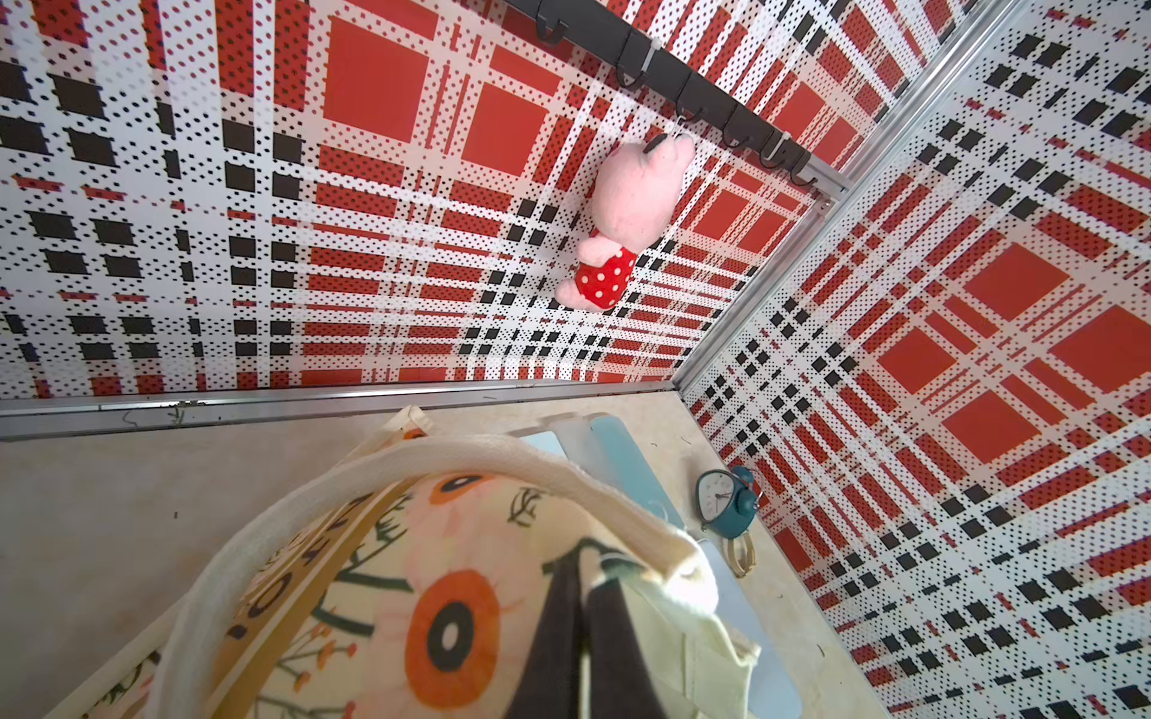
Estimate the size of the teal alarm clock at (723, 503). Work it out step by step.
Real size ≈ 9.5 cm
Opposite edges: (698, 509), (759, 497)
Size in pixels = √((759 - 698)² + (509 - 497)²) = 62 px
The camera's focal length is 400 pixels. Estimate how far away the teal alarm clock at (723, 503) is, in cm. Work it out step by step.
Depth = focal length × real size / size in pixels = 400 × 9.5 / 62 = 61.3 cm
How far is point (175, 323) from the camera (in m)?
0.398
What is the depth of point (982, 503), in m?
0.554
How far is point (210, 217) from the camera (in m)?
0.345
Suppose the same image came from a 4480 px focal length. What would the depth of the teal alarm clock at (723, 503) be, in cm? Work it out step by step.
Depth = focal length × real size / size in pixels = 4480 × 9.5 / 62 = 686.5 cm
